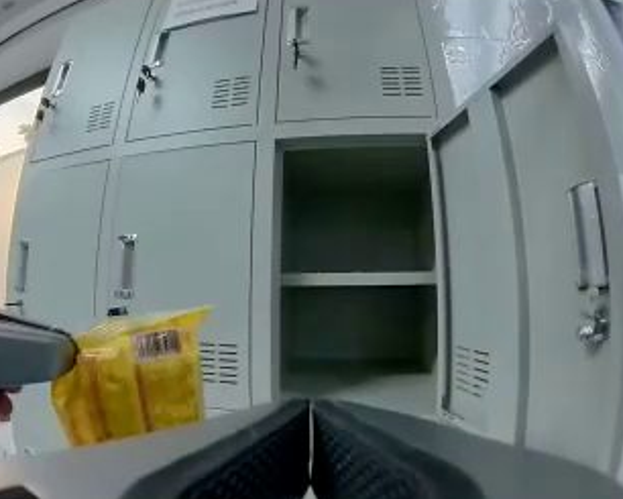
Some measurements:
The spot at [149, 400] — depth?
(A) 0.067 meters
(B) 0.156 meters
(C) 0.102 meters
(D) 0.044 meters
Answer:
B
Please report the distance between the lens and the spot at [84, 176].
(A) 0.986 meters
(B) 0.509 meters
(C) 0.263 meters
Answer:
B
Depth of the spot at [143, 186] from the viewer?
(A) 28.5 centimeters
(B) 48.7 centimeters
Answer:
B
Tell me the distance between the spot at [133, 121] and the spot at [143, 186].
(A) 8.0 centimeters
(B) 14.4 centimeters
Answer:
B
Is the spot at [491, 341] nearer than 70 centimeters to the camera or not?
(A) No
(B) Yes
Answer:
B
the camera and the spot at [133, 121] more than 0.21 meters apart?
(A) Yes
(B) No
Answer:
A
